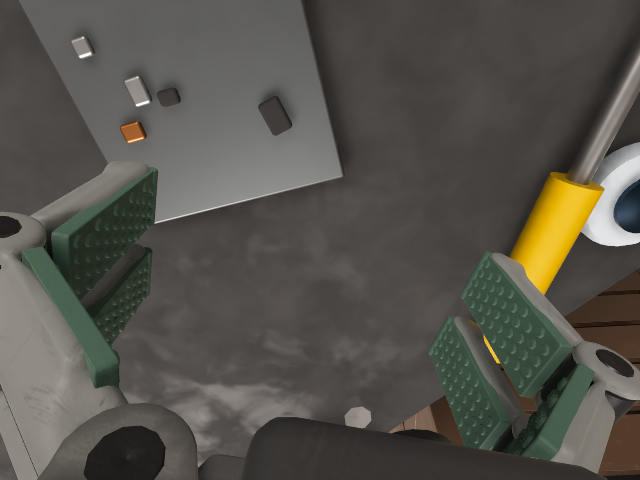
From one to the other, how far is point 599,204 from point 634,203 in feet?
0.052

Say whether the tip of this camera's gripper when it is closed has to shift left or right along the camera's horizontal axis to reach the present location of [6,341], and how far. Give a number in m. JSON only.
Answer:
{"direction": "left", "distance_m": 0.046}

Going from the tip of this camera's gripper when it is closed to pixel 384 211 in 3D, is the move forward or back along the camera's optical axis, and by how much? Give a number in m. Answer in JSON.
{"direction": "forward", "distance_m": 0.098}

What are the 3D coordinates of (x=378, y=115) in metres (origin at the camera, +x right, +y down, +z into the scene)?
(0.032, -0.069, 0.206)

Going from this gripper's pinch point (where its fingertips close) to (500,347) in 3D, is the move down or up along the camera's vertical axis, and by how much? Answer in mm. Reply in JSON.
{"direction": "down", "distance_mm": 21}

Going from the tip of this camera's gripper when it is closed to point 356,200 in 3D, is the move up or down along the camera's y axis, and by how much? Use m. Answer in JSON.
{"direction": "up", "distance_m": 0.036}

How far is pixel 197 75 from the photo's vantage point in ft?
0.618

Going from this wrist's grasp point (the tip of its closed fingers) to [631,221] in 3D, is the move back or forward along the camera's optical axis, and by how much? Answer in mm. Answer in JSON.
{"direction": "forward", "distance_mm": 81}

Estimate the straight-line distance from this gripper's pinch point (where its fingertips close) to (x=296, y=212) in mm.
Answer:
103

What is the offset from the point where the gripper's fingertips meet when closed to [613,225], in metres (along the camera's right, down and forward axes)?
(0.181, -0.020, 0.090)

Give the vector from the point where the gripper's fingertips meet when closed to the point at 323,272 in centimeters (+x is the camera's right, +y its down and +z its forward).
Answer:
(0.5, 1.1, 12.0)

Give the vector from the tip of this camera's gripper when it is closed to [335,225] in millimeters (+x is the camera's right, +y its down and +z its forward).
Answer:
(13, -21, 103)

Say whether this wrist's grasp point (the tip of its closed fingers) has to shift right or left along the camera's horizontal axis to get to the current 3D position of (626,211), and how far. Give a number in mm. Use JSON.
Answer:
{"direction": "right", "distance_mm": 179}

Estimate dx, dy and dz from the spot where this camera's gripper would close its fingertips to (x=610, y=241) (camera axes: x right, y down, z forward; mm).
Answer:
(185, -11, 97)

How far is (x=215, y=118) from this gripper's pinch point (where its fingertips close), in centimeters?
11.2

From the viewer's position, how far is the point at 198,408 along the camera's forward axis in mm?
323

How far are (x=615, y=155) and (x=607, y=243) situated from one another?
0.056 meters

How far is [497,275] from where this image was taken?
120 millimetres

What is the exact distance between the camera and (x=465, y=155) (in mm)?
216

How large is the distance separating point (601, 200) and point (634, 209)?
0.054ft
